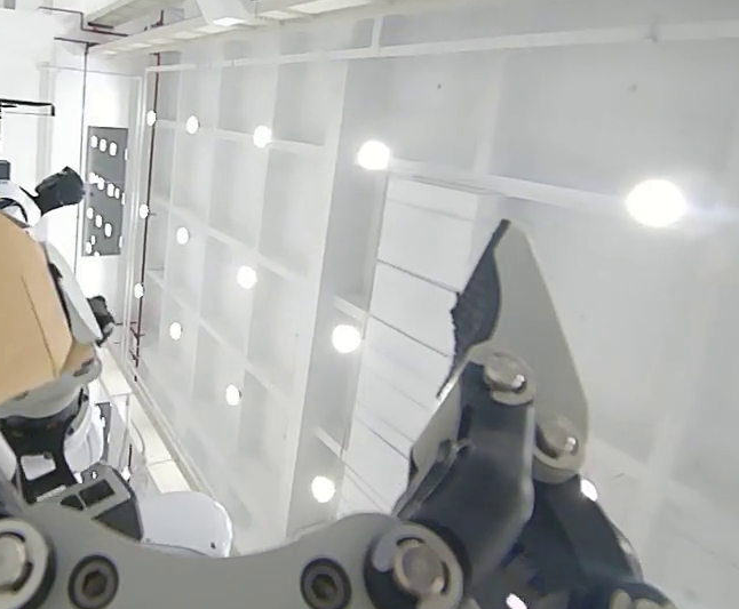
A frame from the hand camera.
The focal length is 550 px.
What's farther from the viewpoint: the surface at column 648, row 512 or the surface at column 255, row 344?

Of the surface at column 648, row 512 and the surface at column 255, row 344, the one farther from the camera is the surface at column 255, row 344.

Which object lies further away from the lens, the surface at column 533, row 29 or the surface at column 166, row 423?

Between the surface at column 533, row 29 and the surface at column 166, row 423, the greater distance from the camera belongs to the surface at column 166, row 423.

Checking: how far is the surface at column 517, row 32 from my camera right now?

Judging by eye, the surface at column 517, row 32 is 5.54 m from the camera.

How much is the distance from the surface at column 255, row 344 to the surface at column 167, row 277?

The segment joining the surface at column 255, row 344 and the surface at column 167, row 277 has a length of 2.02 m.

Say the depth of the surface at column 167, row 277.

The range from the camera to the surface at column 167, row 277 is 8.18 m.

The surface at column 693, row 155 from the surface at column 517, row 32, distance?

The vector from the surface at column 693, row 155 to the surface at column 517, row 32 has a length of 1.88 m.

